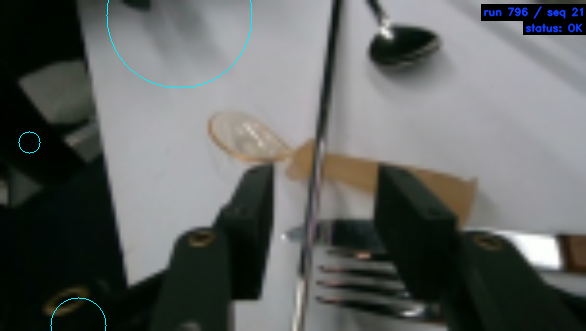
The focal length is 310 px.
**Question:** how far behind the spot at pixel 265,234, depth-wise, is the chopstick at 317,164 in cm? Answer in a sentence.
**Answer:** With the spot at pixel 265,234 set to zero depth, the chopstick at 317,164 sits at 5.7 cm.

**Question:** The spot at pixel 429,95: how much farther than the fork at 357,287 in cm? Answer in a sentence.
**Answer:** The additional distance from the camera to the spot at pixel 429,95, beyond the fork at 357,287, is 3.6 cm.

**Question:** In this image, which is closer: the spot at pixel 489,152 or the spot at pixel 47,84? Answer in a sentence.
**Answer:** The spot at pixel 489,152 and the spot at pixel 47,84 differ in depth, and the closer of them is the spot at pixel 489,152.

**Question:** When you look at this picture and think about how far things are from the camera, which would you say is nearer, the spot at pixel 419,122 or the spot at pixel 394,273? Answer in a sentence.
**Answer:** Out of the spot at pixel 419,122 and the spot at pixel 394,273, closest to the camera is the spot at pixel 394,273.

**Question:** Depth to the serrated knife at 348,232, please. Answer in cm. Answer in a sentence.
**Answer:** Seen from the camera, the serrated knife at 348,232 lies at a depth of 13.5 cm.

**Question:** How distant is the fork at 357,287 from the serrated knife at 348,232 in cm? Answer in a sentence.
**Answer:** A string stretched from the serrated knife at 348,232 to the fork at 357,287 would measure 2.3 cm.

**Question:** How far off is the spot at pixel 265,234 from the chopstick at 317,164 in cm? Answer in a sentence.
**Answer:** The vector from the chopstick at 317,164 to the spot at pixel 265,234 has a length of 6.3 cm.

